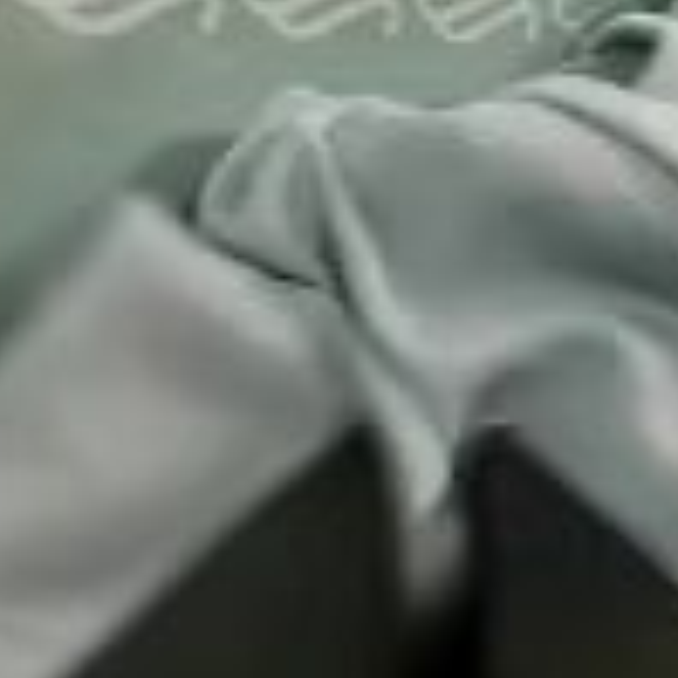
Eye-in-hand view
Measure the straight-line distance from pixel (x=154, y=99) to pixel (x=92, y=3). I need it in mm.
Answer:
15mm
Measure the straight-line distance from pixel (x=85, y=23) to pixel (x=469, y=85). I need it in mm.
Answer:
74mm
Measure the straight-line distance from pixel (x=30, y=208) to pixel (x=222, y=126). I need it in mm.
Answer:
29mm
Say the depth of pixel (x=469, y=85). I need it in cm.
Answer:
23.2cm
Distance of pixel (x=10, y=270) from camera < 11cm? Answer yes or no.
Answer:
No
